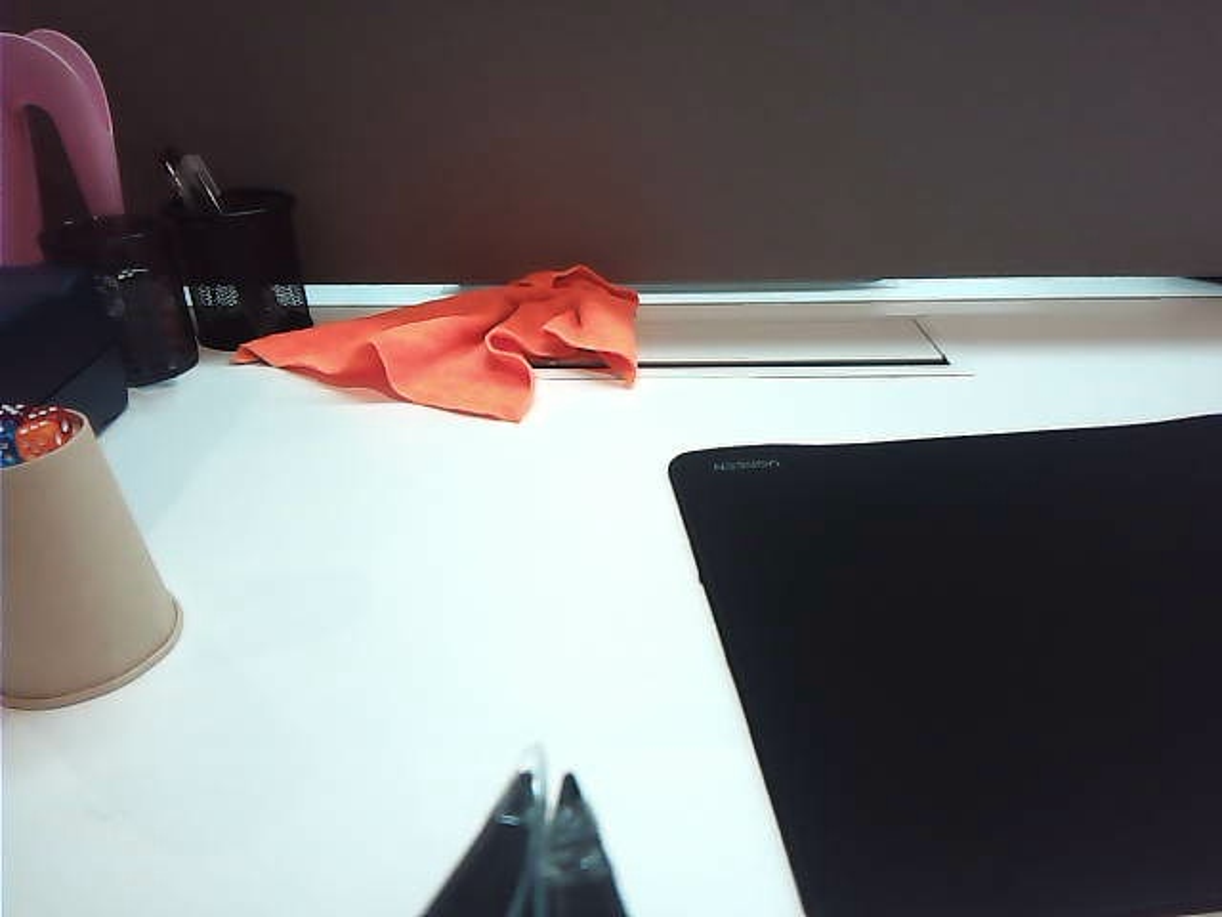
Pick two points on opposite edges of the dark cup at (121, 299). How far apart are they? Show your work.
Physical size ≈ 10.7 cm
Endpoints: (100, 215), (142, 384)
Size in the image = √((142 − 100)² + (384 − 215)²) = 174 px
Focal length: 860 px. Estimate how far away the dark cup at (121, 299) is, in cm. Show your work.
Distance = focal length × physical size / size in the image = 860 × 10.7 / 174 = 52.9 cm
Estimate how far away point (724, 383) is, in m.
0.570
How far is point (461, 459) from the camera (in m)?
0.482
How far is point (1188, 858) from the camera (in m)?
0.257
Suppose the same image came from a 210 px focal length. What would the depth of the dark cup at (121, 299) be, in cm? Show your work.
Distance = focal length × physical size / size in the image = 210 × 10.7 / 174 = 12.9 cm
